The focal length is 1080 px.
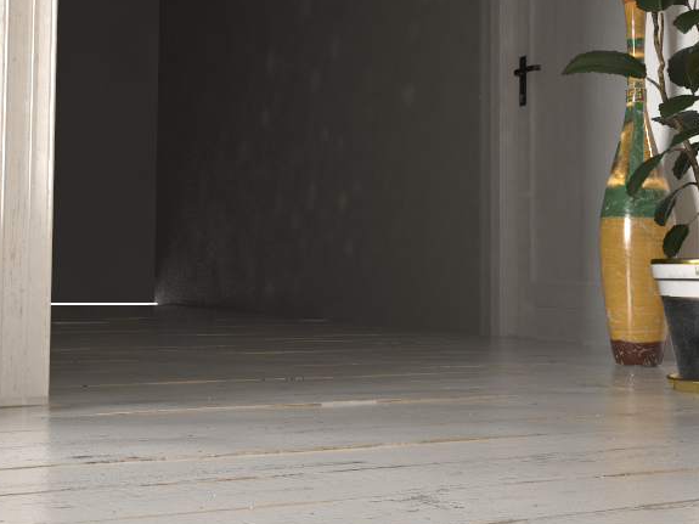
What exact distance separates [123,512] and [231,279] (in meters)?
5.94

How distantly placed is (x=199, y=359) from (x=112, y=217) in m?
5.44

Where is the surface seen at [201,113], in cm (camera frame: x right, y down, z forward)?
(-106, -106, 761)

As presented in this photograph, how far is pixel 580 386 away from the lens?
8.34ft

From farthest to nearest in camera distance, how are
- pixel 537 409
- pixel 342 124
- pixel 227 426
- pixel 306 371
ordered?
pixel 342 124 > pixel 306 371 > pixel 537 409 > pixel 227 426

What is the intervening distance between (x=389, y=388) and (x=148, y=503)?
4.15 feet

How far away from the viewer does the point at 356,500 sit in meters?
1.23

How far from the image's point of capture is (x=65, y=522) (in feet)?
3.58

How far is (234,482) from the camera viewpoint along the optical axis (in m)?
1.32

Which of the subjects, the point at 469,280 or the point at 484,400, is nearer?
the point at 484,400

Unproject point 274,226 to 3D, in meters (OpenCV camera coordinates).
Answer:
(-0.46, -0.21, 6.47)

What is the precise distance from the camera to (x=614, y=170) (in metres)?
3.14

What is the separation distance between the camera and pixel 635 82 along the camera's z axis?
315cm

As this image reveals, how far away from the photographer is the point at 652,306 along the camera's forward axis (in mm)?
3074

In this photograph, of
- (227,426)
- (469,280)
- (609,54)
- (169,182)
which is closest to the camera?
(227,426)

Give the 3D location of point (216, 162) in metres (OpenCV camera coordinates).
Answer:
(-0.91, -0.68, 7.32)

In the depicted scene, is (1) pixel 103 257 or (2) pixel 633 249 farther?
(1) pixel 103 257

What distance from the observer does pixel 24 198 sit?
212cm

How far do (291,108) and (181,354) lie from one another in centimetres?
321

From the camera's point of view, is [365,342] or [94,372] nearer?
[94,372]

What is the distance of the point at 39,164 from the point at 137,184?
6.40m

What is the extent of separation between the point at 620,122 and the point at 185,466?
9.91 feet

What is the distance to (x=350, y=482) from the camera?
134cm
